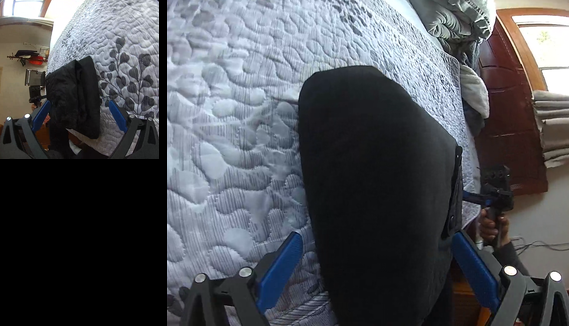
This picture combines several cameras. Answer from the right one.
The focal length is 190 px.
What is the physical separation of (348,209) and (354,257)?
0.127 feet

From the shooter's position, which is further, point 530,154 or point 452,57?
point 530,154

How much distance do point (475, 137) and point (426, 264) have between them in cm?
127.7

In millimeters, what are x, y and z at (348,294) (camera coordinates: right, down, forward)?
(-18, 111, 129)

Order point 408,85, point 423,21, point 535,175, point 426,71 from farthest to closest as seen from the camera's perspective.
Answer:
point 535,175 → point 423,21 → point 426,71 → point 408,85

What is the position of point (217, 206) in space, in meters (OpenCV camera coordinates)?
(-0.097, 0.025, 0.088)

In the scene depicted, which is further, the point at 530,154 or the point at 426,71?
the point at 530,154

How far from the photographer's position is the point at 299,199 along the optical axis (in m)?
0.142

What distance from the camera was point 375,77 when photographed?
127 millimetres

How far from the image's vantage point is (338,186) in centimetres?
12.9

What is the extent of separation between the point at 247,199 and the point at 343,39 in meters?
0.240

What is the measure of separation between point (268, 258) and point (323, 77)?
0.426 feet

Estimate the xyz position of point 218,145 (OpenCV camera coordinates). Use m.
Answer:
(-0.100, -0.015, 0.095)

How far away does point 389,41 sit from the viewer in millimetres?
369

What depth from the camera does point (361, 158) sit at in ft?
0.409

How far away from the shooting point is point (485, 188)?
42.0cm

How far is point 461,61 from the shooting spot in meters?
0.863

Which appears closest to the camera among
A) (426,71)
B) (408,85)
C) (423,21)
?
(408,85)

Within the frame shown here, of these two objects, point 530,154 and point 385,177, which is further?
point 530,154

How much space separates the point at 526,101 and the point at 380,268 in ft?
4.994

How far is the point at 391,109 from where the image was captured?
0.123 metres

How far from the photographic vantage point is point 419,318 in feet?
0.405

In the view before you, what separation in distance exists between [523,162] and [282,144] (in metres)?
1.423
